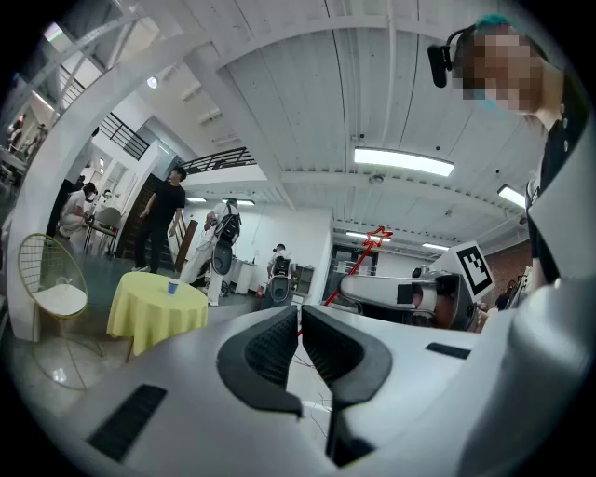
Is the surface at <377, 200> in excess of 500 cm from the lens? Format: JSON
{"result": false}
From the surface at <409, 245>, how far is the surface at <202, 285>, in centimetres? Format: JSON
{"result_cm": 544.0}
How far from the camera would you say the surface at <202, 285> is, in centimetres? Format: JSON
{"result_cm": 201.0}
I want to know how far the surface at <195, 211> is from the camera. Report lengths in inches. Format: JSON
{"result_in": 188.2}
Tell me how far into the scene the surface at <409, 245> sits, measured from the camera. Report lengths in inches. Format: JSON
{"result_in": 147.6}
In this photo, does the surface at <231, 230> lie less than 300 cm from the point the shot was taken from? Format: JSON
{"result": true}
